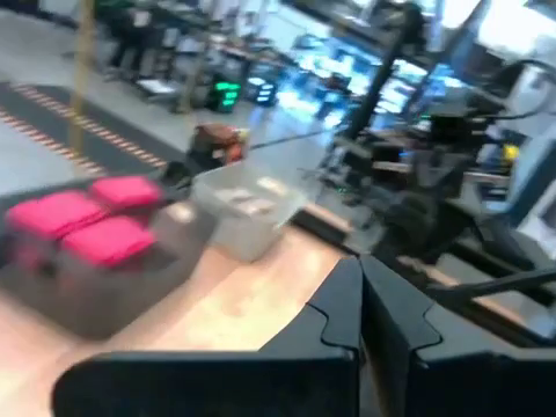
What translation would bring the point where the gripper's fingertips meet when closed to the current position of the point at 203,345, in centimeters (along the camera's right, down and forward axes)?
(-9.6, 11.9, 28.0)

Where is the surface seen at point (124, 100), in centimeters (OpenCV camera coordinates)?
(-151.4, -107.8, 391.5)

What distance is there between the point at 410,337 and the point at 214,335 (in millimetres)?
377

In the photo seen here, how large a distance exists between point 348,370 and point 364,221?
0.886 m

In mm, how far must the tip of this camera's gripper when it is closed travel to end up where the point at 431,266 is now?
815

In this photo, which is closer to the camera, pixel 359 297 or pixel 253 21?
pixel 359 297

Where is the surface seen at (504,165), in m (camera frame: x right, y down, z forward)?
(0.285, -0.055, 0.444)

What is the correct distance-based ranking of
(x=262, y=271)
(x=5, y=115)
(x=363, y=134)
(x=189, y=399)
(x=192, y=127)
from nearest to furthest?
1. (x=189, y=399)
2. (x=262, y=271)
3. (x=363, y=134)
4. (x=5, y=115)
5. (x=192, y=127)

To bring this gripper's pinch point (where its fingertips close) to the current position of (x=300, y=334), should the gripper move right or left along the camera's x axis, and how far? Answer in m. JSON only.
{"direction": "left", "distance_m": 0.018}

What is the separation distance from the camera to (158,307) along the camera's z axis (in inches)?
16.17

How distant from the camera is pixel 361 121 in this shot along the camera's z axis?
1151 mm

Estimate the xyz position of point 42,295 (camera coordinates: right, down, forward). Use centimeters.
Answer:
(-19.8, 7.4, 33.6)

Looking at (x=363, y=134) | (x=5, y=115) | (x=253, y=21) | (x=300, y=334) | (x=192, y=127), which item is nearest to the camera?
(x=300, y=334)

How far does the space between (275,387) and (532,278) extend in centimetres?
76.4

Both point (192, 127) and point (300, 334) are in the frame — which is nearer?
point (300, 334)

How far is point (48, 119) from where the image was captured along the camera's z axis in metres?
2.830

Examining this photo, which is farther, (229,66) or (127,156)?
(229,66)

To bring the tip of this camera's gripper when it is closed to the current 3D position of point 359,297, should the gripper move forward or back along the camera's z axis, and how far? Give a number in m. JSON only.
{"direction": "back", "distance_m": 0.030}

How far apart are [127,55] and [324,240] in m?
4.259

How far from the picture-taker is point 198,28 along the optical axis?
4499 mm

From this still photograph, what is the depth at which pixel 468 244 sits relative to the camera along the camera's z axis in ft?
3.225

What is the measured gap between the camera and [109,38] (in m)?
4.265

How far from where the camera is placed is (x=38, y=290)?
0.336 metres

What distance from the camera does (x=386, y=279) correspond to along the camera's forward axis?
0.084m

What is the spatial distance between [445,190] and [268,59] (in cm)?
453.2

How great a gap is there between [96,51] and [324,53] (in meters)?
2.525

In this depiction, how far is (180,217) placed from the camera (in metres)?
0.484
